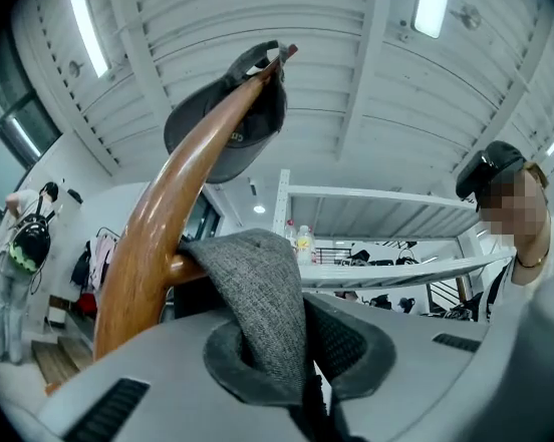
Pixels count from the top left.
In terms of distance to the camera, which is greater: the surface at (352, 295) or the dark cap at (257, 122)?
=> surface at (352, 295)
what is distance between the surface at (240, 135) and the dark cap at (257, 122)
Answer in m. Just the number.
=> 0.038
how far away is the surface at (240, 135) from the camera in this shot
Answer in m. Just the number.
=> 0.227
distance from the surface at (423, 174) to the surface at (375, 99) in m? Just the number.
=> 1.416
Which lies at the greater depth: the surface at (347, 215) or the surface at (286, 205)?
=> surface at (347, 215)
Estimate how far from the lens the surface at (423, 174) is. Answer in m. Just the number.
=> 1.600
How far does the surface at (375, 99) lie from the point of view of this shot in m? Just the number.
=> 1.047
